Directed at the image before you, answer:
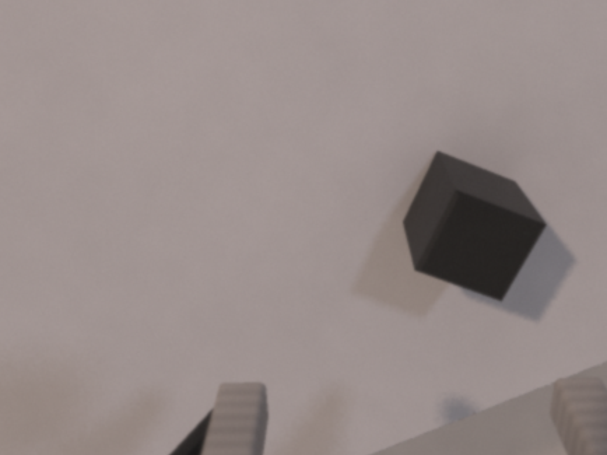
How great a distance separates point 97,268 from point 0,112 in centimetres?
4.7

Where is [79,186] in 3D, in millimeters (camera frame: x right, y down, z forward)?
(-59, -11, 179)

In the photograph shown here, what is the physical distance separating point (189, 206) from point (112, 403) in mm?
73

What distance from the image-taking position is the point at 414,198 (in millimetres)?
174

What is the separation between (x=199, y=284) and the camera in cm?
18.9

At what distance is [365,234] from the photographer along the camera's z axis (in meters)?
0.18

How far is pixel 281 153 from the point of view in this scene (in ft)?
0.57

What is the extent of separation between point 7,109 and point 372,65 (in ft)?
0.30

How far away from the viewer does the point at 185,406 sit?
0.681 feet

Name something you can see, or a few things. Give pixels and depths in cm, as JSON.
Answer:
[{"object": "block", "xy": [470, 227], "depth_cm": 14.6}]

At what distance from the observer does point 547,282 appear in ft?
0.61

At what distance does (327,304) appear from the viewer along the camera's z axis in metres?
0.19

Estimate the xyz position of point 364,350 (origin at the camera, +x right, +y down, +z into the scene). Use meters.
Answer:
(0.018, 0.037, 0.197)

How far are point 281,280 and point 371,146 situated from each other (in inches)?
1.82

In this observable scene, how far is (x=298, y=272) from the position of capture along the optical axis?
18.7 cm
